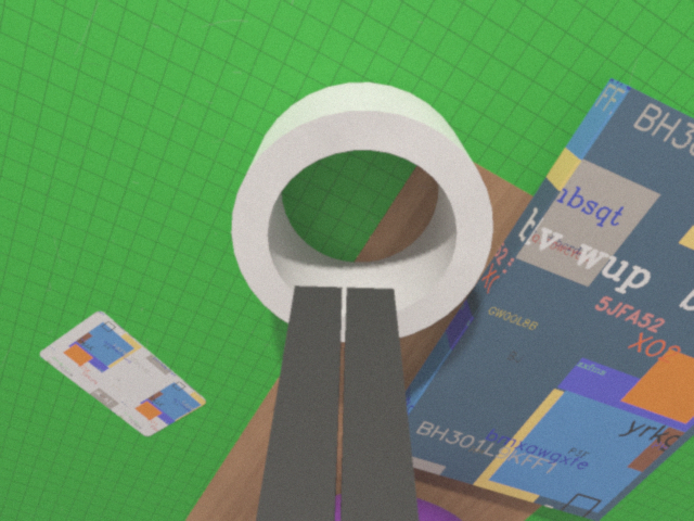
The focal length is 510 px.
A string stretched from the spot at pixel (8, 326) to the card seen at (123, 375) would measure 6.8 cm.
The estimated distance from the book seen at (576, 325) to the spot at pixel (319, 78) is 17.8 cm.
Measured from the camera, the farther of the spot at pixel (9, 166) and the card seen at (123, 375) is the card seen at (123, 375).
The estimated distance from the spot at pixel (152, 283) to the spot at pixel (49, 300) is 6.0 cm.
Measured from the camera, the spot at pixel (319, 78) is 22.3 cm away.
